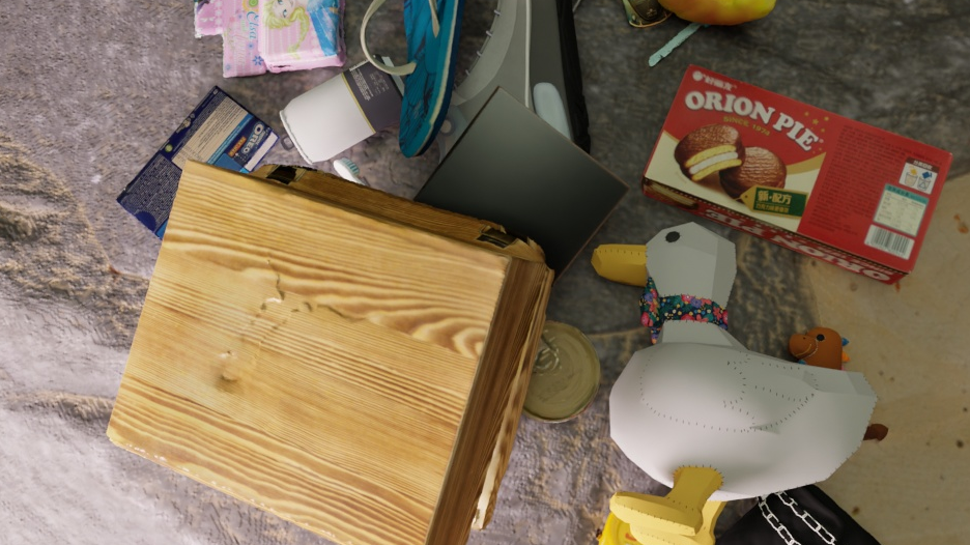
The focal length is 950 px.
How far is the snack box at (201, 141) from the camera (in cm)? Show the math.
Edges: (249, 111), (145, 227)
Actual span: about 15.1 cm
Apparent span = sqrt((249 - 145)^2 + (227 - 111)^2) = 156 px
Distance = focal length * actual span / apparent span = 950 * 15.1 / 156 = 92.0 cm
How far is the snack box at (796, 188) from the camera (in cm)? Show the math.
Edges: (660, 128), (930, 221)
Actual span: about 25.0 cm
Apparent span = sqrt((930 - 660)^2 + (221 - 128)^2) = 286 px
Distance = focal length * actual span / apparent span = 950 * 25.0 / 286 = 83.0 cm
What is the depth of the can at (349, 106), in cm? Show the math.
Edges: (289, 138), (402, 81)
Actual span: about 11.9 cm
Apparent span = sqrt((402 - 289)^2 + (138 - 81)^2) = 127 px
Distance = focal length * actual span / apparent span = 950 * 11.9 / 127 = 89.0 cm
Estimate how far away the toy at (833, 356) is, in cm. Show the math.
Edges: (795, 333), (885, 437)
Actual span: about 11.6 cm
Apparent span = sqrt((885 - 795)^2 + (437 - 333)^2) = 138 px
Distance = focal length * actual span / apparent span = 950 * 11.6 / 138 = 79.9 cm
